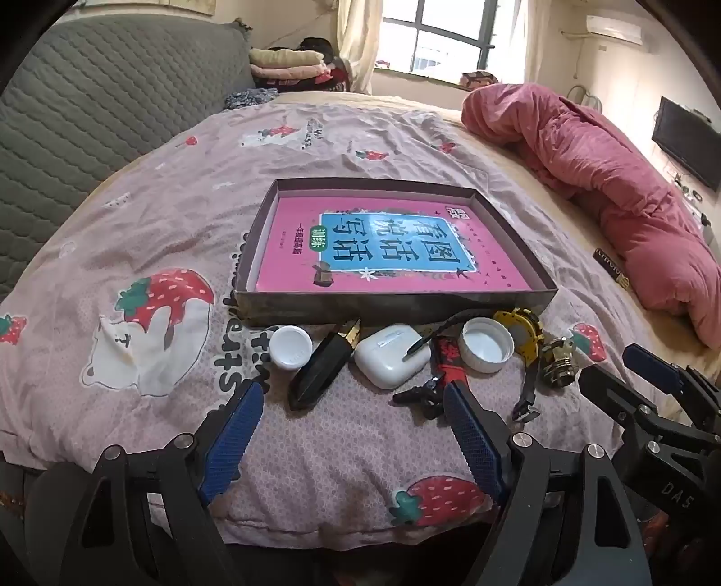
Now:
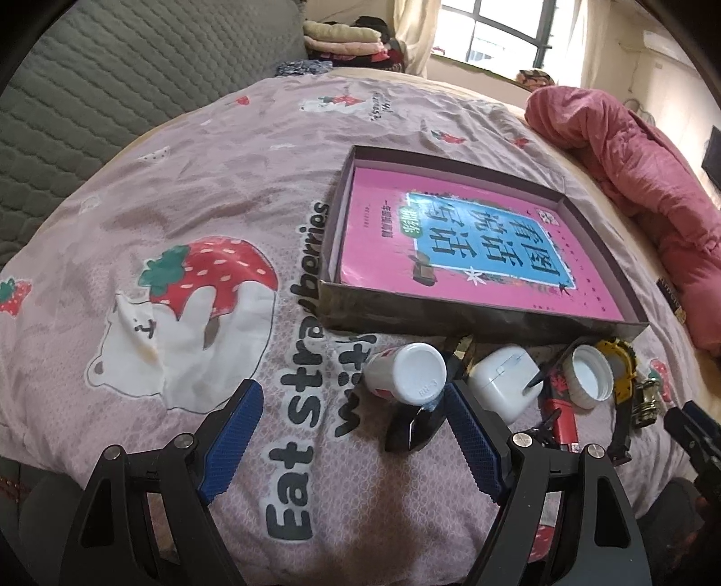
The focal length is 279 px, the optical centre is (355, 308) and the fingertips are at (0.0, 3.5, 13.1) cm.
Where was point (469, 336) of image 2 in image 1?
[353, 320]
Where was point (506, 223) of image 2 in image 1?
[410, 225]
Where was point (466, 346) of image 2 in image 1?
[349, 327]
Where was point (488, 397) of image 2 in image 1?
[371, 367]
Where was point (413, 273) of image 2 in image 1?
[314, 278]
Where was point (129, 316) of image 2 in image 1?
[111, 332]
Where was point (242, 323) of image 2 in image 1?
[188, 328]
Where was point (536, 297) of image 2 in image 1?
[428, 283]
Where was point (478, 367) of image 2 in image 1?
[361, 342]
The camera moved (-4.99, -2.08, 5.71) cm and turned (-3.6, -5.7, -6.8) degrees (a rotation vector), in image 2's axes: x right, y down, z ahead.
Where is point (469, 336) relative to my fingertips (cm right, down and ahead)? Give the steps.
In image 1: (353, 320)
Lens distortion: too large to triangulate
Estimated depth ≈ 16.2 cm
Right of the camera ≈ 7.0 cm
Down from the camera ≈ 1.7 cm
From the fingertips = (right, down, depth) − fingertips = (7.0, 1.7, 16.2) − (0.0, 3.5, 13.1) = (7.0, -1.8, 3.1) cm
Would the fingertips close on that exact spot? no
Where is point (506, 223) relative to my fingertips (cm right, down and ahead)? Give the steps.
In image 1: (410, 225)
Lens distortion: too large to triangulate
Estimated depth ≈ 25.9 cm
Right of the camera ≈ 16.3 cm
Down from the camera ≈ -9.2 cm
From the fingertips = (right, down, depth) − fingertips = (16.3, -9.2, 25.9) − (0.0, 3.5, 13.1) = (16.3, -12.7, 12.8) cm
Would the fingertips close on that exact spot? no
